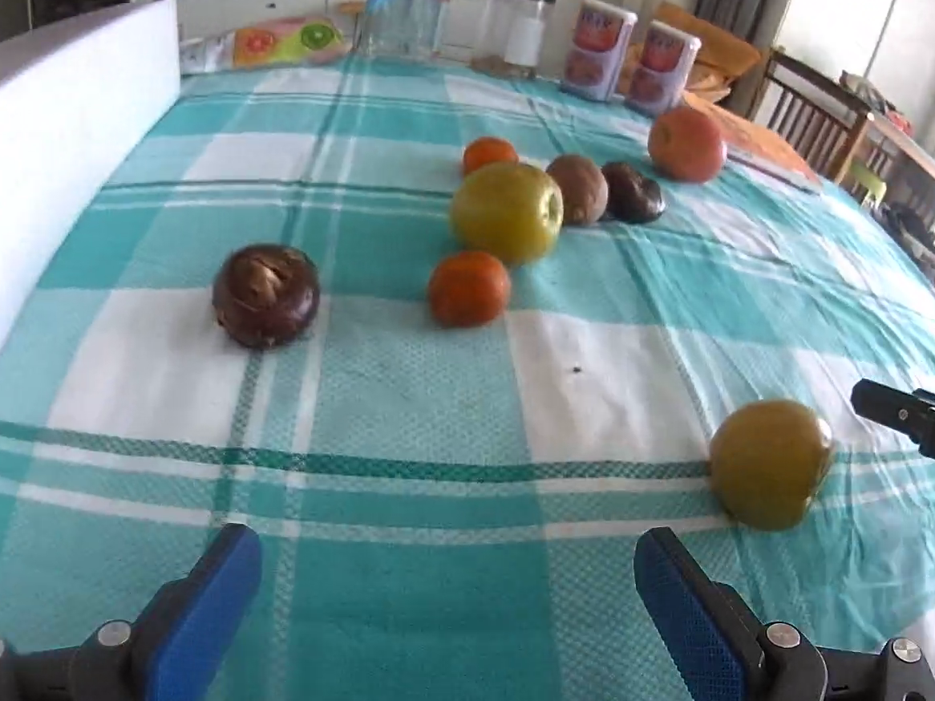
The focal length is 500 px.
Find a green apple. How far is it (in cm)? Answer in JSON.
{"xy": [507, 211], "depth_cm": 19.9}
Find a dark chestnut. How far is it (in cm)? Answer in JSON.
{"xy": [266, 290], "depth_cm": 16.6}
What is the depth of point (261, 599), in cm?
12.1
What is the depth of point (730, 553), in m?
0.150
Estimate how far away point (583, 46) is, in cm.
43.1
